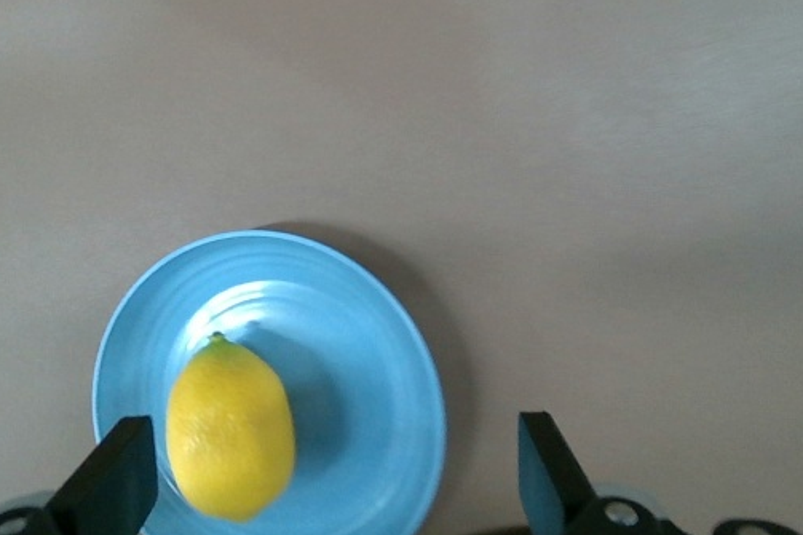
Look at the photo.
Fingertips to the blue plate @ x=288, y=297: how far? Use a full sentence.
The distance separating the blue plate @ x=288, y=297 from the fingertips is 177mm.
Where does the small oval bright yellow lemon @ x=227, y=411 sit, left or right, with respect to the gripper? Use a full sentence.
With respect to the fingers, the small oval bright yellow lemon @ x=227, y=411 is located on the left.
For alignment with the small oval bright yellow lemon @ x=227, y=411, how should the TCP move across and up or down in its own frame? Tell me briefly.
Go 60mm to the left and 56mm down.
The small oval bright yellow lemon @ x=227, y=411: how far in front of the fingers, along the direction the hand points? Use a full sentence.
The remaining forward travel before the fingers are even with the small oval bright yellow lemon @ x=227, y=411 is 124mm.
